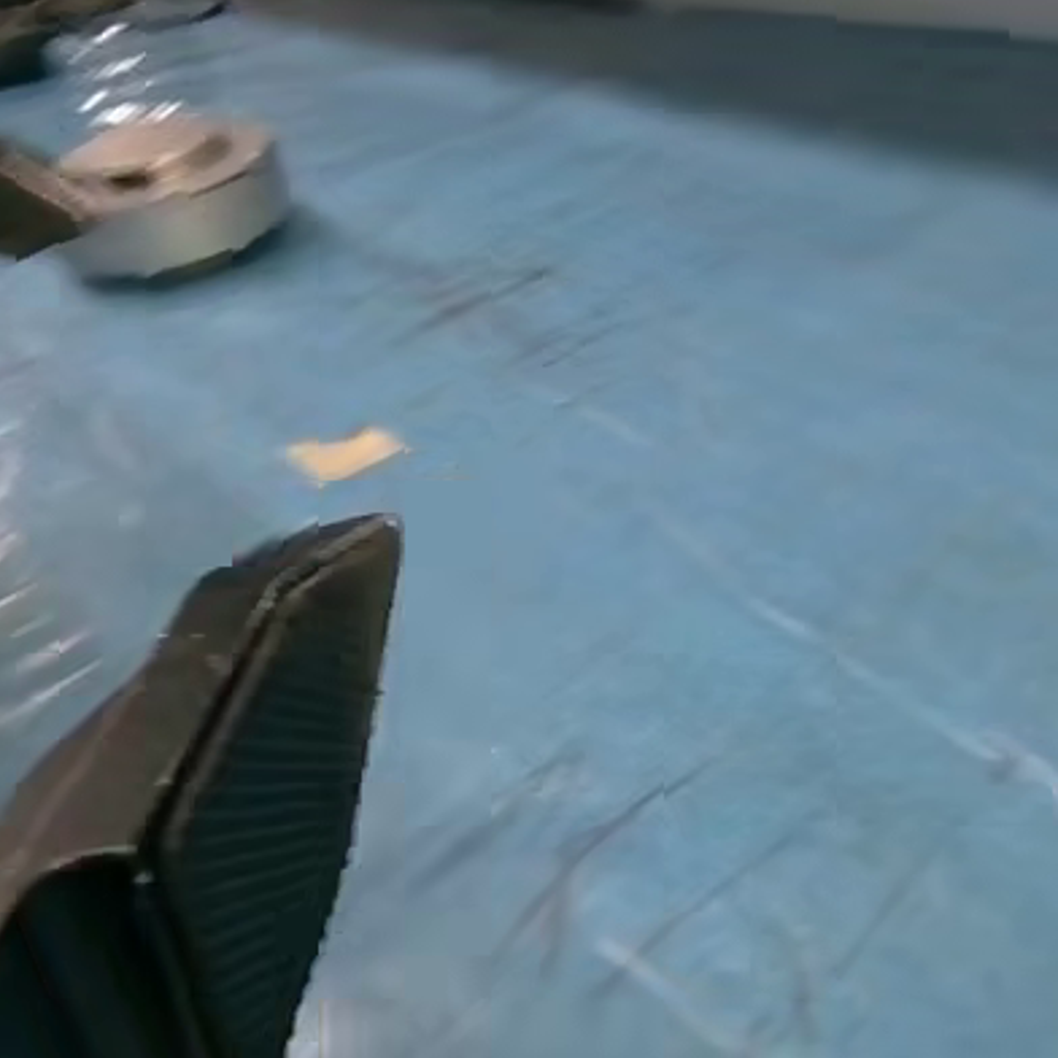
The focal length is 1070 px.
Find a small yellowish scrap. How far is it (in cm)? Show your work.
Position in the image: (349, 452)
Opposite edges: (295, 466), (403, 443)
Size in the image = √((403 − 295)² + (466 − 443)²) = 110 px
Physical size ≈ 3.2 cm
Distance = focal length × physical size / size in the image = 1070 × 3.2 / 110 = 31.1 cm
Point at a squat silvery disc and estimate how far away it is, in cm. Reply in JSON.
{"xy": [168, 198], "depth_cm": 41.7}
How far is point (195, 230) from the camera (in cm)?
42.7
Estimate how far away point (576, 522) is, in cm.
27.6
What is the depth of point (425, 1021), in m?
0.17
